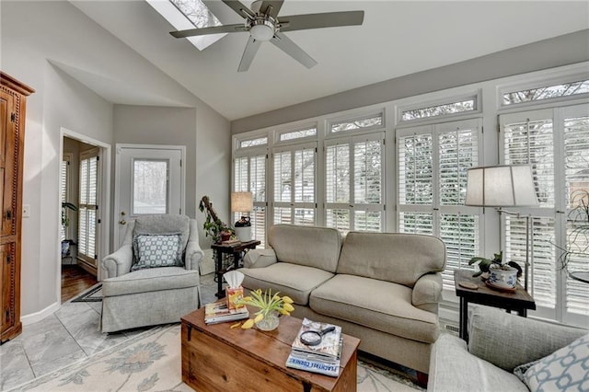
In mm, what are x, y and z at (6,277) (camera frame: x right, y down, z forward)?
(-2568, 727, 2199)

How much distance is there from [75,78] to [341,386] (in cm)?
447

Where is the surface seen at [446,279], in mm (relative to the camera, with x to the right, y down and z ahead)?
(1646, 900, 2662)

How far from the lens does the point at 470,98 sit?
2650mm

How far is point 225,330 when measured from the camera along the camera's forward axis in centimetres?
159

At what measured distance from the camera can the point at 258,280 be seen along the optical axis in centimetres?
260

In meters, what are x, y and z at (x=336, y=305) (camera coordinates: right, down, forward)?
(0.35, 0.91, 2.06)

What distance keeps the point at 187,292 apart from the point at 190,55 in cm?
302

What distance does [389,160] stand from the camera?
10.0ft

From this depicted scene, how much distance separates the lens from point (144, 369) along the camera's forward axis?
1870 millimetres

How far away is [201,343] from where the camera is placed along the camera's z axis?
1630 mm

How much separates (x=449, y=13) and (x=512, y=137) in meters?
1.32

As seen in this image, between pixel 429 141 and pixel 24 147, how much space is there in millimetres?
4210

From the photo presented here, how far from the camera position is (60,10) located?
2807 millimetres

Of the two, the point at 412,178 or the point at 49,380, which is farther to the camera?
the point at 412,178

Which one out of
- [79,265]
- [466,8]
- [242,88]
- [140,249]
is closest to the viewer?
[466,8]

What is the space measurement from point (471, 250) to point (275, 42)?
2.75m

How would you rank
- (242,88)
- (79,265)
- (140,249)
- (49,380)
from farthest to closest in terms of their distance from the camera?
(79,265) → (242,88) → (140,249) → (49,380)

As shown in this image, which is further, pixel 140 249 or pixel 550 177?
pixel 140 249

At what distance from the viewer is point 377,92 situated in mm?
3184

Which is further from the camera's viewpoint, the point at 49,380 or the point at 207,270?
the point at 207,270

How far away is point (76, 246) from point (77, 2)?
13.0 feet

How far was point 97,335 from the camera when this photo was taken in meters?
2.33
